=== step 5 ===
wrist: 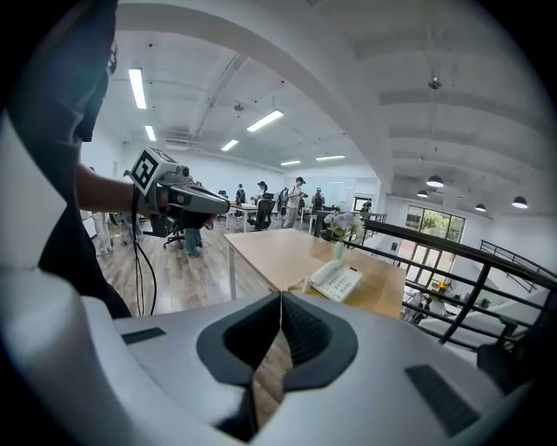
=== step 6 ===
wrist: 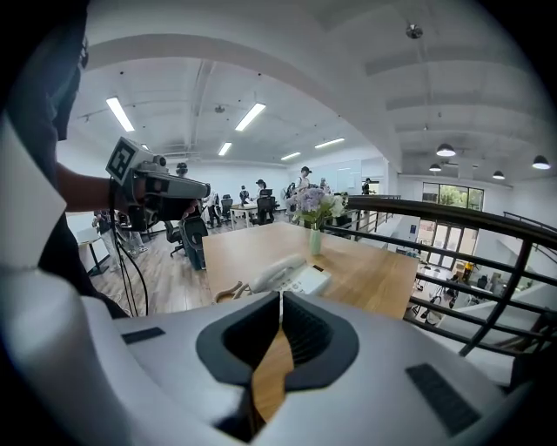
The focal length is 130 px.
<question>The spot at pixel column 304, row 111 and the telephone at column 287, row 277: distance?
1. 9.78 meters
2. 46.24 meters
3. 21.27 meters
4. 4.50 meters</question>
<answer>4</answer>
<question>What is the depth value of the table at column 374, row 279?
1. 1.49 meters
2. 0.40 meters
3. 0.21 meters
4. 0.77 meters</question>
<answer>2</answer>
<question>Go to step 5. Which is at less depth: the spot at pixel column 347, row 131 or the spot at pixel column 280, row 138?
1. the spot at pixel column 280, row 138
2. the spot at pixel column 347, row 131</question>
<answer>2</answer>
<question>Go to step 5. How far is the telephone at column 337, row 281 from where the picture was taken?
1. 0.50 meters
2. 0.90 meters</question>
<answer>1</answer>
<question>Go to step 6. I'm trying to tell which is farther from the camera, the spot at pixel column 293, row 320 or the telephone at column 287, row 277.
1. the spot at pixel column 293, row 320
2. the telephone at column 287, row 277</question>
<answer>2</answer>
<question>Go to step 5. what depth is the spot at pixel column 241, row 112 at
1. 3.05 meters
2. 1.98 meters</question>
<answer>1</answer>
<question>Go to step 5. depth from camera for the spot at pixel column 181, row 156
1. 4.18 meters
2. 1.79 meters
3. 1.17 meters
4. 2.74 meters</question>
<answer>1</answer>
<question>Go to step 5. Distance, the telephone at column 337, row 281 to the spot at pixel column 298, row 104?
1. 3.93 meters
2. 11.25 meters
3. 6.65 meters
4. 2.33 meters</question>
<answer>1</answer>
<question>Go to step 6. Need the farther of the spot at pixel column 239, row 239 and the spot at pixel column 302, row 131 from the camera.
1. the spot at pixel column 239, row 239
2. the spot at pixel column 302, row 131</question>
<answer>2</answer>
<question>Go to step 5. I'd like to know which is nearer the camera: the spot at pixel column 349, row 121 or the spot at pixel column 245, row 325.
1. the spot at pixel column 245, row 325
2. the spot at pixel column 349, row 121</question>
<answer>1</answer>
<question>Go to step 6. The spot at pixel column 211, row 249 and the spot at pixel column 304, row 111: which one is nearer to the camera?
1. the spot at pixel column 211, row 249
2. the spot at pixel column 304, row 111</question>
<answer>1</answer>
